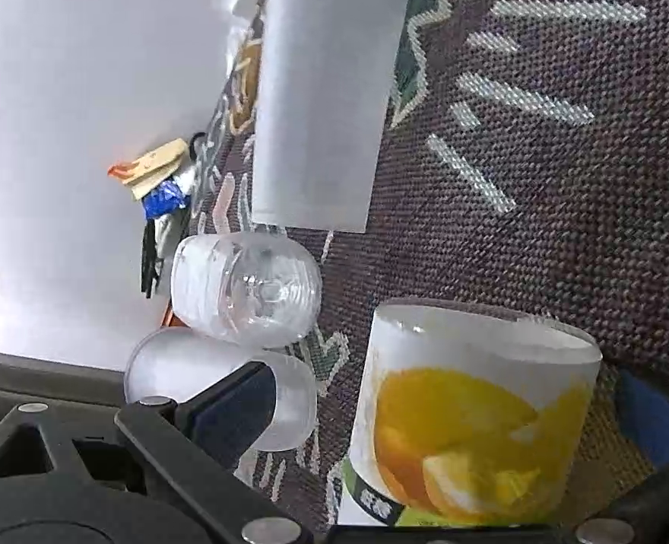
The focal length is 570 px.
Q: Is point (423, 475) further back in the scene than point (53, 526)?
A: Yes
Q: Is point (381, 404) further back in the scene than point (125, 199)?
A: No
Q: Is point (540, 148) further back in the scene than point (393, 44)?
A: No
